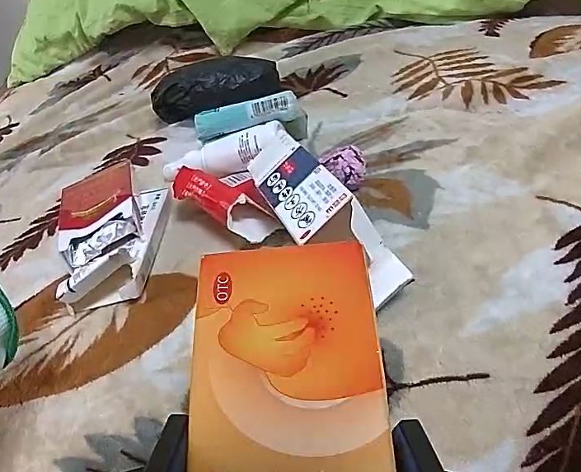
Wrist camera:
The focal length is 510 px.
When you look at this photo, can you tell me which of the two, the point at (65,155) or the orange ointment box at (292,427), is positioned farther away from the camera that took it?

point at (65,155)

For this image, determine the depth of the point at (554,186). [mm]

279

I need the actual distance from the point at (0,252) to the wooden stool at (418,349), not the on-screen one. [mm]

not in frame

